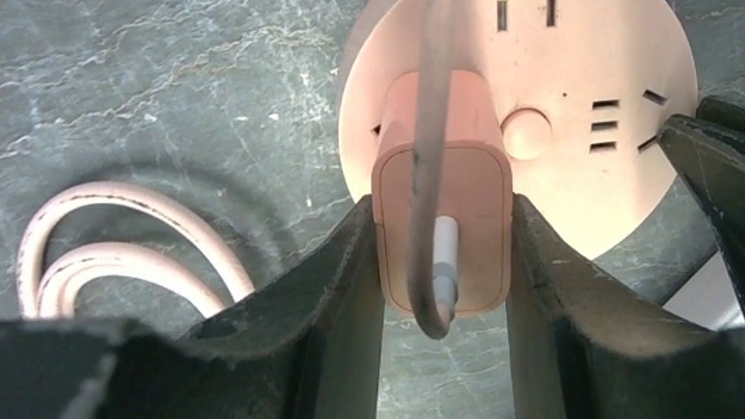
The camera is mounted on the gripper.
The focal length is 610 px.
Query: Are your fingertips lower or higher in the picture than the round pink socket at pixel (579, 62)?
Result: The fingertips are lower in the picture.
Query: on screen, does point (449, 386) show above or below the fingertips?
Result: In the photo, point (449, 386) is below the fingertips.
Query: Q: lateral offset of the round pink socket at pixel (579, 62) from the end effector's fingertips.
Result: Probably 35 millimeters to the right.
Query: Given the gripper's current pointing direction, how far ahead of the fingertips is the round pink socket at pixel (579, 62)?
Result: 34 millimeters from the fingertips.
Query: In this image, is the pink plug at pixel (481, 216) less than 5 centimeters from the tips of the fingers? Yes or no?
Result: yes
